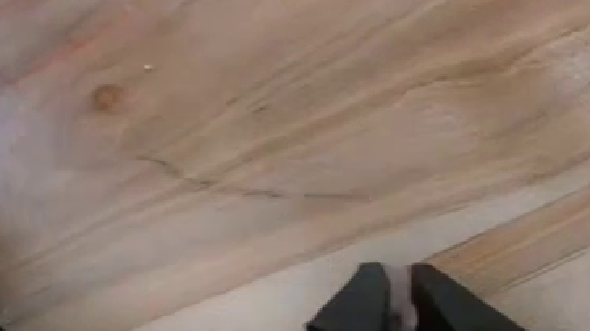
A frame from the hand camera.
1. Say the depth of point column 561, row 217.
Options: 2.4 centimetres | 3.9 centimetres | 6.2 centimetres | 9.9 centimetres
9.9 centimetres
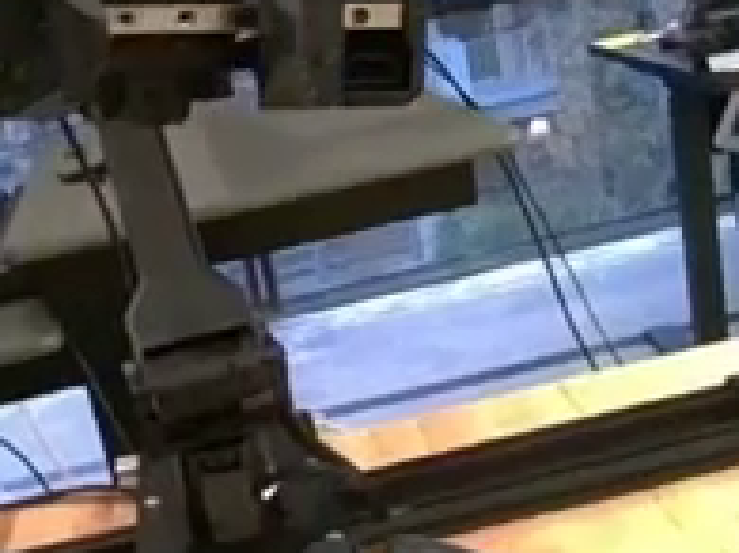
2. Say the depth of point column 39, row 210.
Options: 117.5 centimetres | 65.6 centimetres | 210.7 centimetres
117.5 centimetres
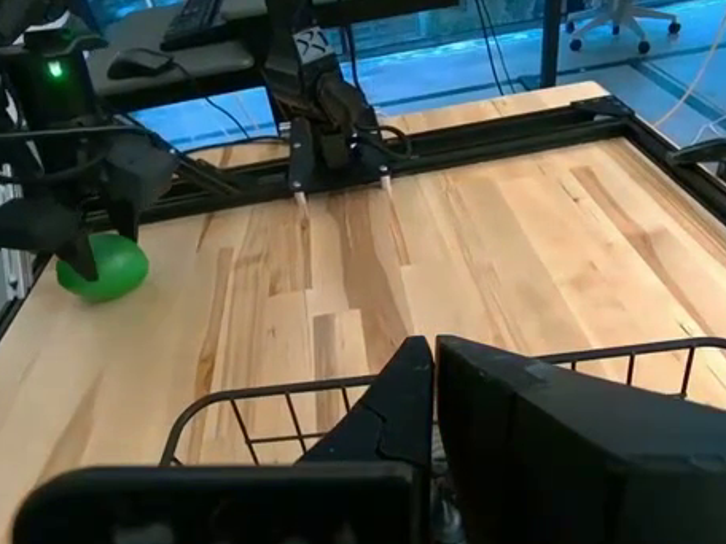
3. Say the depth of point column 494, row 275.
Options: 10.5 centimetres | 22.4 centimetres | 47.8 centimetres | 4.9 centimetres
47.8 centimetres
